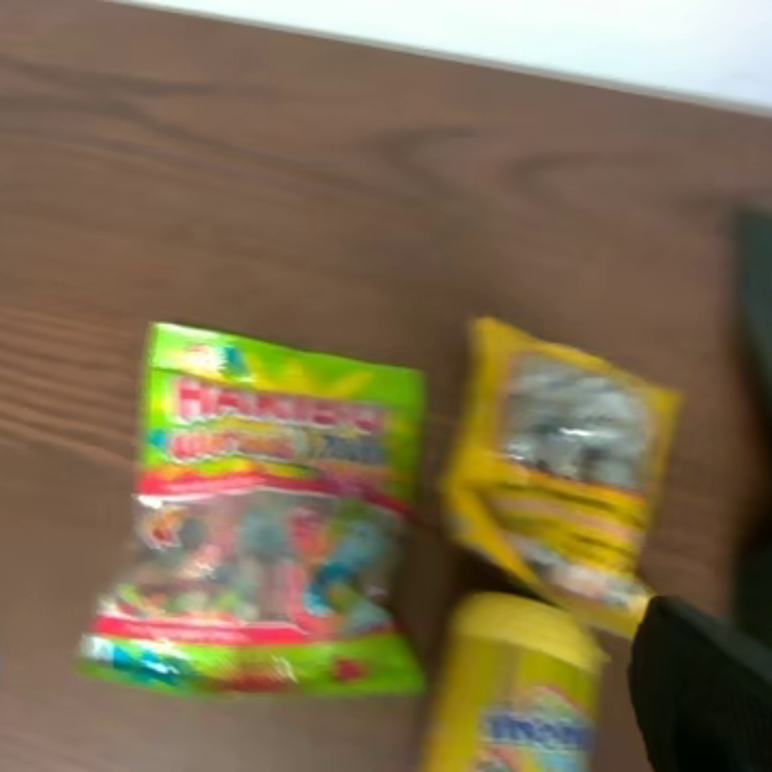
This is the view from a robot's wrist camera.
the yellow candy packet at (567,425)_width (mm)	92
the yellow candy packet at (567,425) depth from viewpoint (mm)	334
